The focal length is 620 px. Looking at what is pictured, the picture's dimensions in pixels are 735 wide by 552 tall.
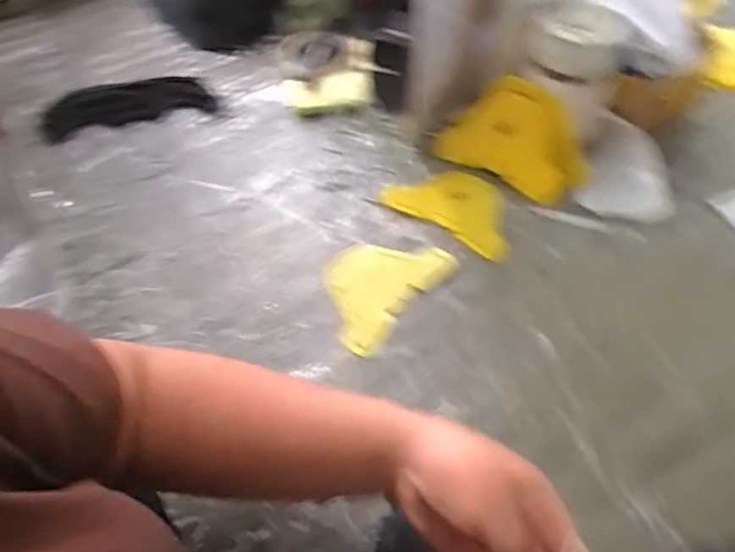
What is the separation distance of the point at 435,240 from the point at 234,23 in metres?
0.483

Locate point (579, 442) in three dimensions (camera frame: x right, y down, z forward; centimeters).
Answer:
(17.2, 13.5, 49.9)

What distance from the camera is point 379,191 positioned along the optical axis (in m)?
0.668

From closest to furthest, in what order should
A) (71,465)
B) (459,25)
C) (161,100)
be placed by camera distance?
(71,465), (459,25), (161,100)

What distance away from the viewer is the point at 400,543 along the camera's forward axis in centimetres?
45.7

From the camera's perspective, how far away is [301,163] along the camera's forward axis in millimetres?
699

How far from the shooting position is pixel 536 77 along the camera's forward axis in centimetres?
61.3

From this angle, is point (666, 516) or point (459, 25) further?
point (459, 25)

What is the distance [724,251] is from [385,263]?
0.331 meters

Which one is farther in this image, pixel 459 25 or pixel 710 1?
pixel 710 1

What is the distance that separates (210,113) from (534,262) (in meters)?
0.423

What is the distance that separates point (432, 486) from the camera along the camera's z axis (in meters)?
0.370

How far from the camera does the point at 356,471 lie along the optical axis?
387mm

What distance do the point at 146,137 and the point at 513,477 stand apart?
580 millimetres

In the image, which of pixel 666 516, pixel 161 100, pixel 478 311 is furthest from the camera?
pixel 161 100

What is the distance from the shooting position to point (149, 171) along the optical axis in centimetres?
70.1

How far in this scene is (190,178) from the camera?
699 mm

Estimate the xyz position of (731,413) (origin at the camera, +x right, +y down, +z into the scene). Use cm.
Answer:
(29.8, 11.3, 50.4)

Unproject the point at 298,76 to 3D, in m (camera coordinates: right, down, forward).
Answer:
(-0.087, -0.252, 0.779)

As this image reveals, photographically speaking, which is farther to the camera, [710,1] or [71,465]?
[710,1]

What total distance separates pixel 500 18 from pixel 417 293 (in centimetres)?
30.2

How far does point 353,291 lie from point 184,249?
7.35 inches

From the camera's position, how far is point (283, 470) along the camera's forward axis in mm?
399
